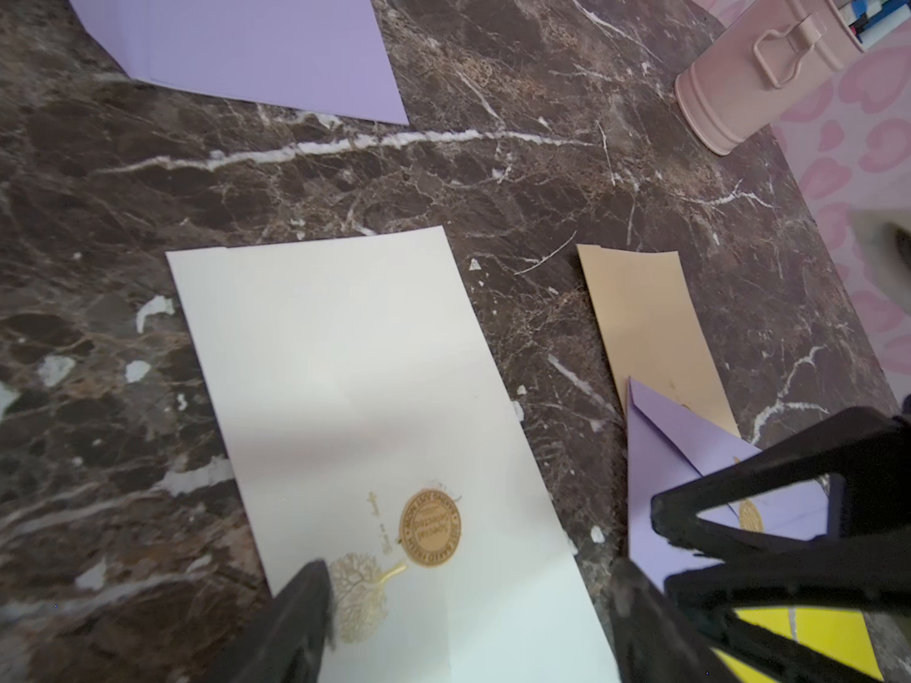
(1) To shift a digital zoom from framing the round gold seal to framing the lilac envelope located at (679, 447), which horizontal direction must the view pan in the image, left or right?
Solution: right
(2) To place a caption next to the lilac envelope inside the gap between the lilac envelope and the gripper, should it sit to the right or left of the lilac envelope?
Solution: left
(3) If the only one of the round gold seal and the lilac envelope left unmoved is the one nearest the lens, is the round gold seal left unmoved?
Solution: yes
